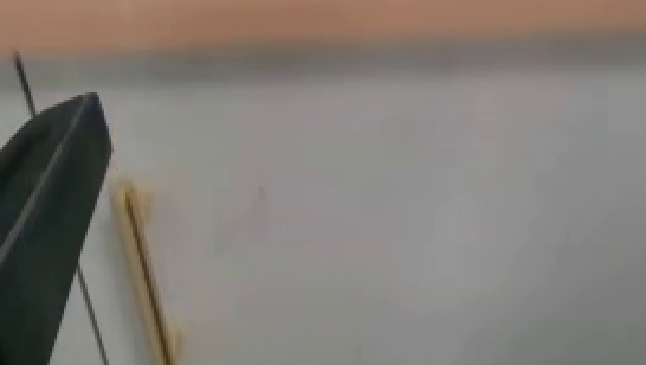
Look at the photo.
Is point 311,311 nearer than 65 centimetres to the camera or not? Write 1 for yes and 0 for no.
1
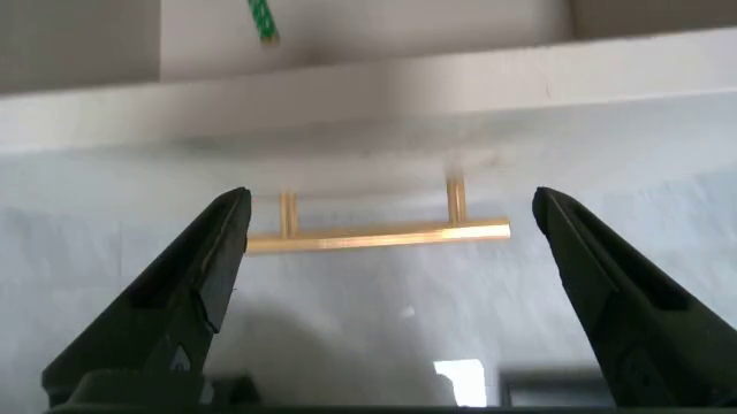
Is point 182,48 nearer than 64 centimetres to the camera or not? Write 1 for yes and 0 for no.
1
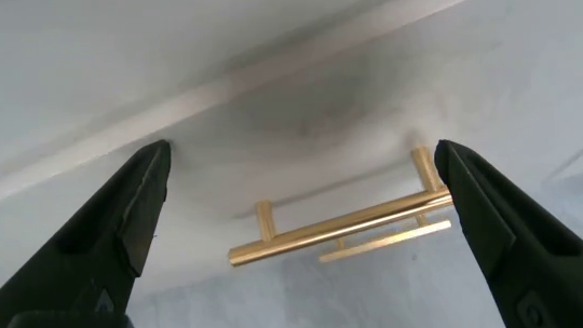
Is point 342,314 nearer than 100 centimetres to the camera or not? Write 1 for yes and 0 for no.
1
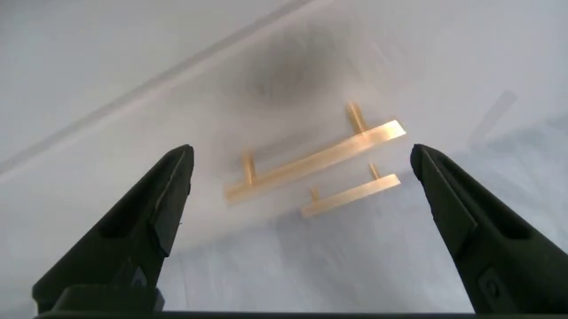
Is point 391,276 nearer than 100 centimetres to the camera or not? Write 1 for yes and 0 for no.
1
